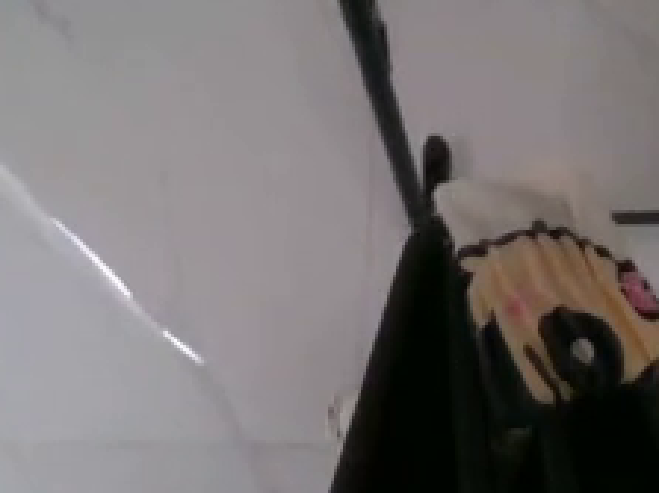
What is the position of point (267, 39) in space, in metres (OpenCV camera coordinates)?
(-0.091, -0.319, 1.499)

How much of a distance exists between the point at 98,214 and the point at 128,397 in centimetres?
28.6

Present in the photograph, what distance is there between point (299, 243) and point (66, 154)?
398 millimetres

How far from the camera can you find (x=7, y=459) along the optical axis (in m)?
1.295

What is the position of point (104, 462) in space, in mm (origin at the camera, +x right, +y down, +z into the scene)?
(-289, 283, 1269)

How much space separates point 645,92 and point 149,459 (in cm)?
85.3

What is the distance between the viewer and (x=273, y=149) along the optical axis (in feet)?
4.657

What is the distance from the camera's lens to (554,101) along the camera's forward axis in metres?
1.372

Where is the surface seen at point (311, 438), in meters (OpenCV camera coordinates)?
(-0.019, 0.247, 1.227)

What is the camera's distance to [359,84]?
143.4cm

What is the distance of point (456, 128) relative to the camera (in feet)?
4.538

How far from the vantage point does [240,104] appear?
57.48 inches

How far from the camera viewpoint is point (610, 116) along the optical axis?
4.407ft

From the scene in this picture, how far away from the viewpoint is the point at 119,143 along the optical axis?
1.468 metres

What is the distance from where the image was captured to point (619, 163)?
1313mm

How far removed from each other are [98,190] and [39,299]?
0.182 m
